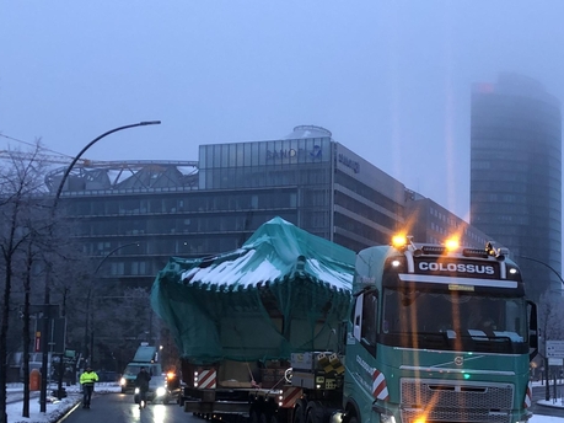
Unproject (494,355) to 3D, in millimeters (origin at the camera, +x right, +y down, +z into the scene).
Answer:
(3107, 2108, 14890)

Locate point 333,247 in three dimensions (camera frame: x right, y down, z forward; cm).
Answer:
(124, 88, 2473)

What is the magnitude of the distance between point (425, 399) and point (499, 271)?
8.54 feet

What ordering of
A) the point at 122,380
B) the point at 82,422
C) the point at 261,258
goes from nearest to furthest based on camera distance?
the point at 261,258
the point at 82,422
the point at 122,380

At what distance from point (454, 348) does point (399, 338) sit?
31.3 inches

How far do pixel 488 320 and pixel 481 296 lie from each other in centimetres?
41

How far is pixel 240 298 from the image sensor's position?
76.1 feet

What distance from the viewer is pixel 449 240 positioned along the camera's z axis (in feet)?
55.3

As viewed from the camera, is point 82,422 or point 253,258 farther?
point 82,422

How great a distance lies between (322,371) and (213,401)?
7.57 m

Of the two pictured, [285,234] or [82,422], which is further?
[82,422]

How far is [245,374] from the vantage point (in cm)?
2451

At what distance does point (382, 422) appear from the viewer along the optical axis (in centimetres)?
1474

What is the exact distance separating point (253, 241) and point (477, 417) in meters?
11.0

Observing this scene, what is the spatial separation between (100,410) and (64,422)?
30.5ft

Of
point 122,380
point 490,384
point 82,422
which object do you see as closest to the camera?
point 490,384

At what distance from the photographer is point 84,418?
34.0 metres

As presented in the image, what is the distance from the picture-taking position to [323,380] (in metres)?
17.8

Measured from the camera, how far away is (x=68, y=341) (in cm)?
7808

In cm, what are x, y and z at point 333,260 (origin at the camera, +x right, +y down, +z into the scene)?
(120, 113, 2386)

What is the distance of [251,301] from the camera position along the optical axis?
2313 centimetres

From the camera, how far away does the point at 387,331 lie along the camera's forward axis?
15.1 metres
